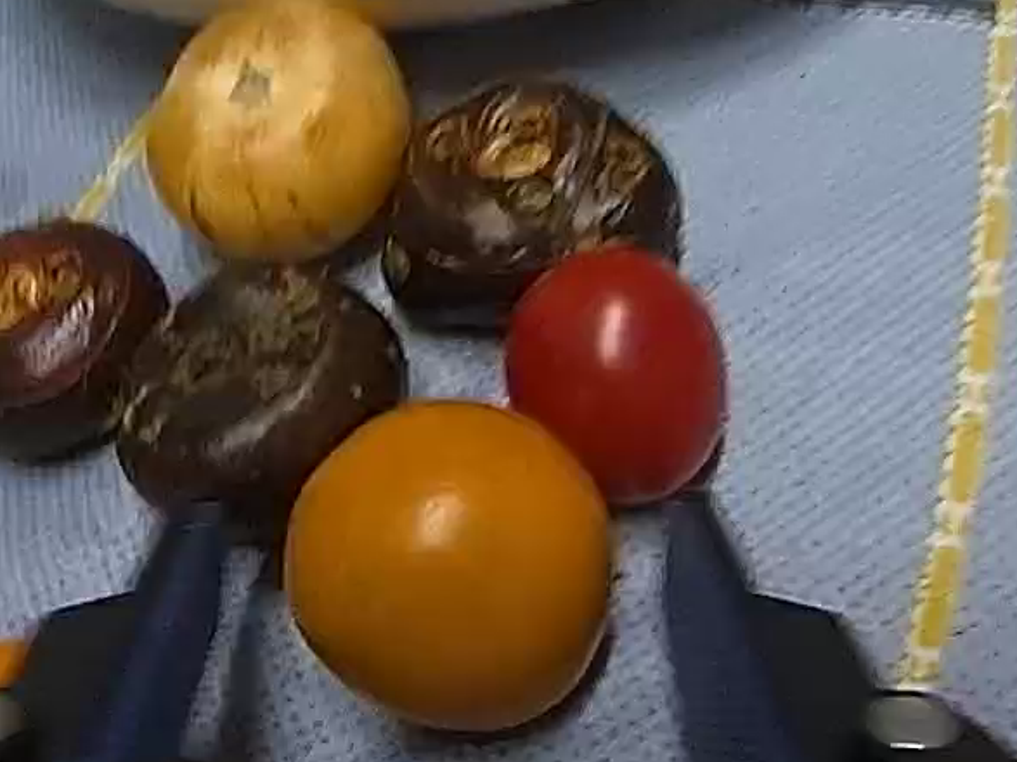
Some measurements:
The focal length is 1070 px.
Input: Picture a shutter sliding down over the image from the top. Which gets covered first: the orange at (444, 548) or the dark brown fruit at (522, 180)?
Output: The dark brown fruit
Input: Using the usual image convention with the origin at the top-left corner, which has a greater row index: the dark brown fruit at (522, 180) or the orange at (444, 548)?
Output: The orange
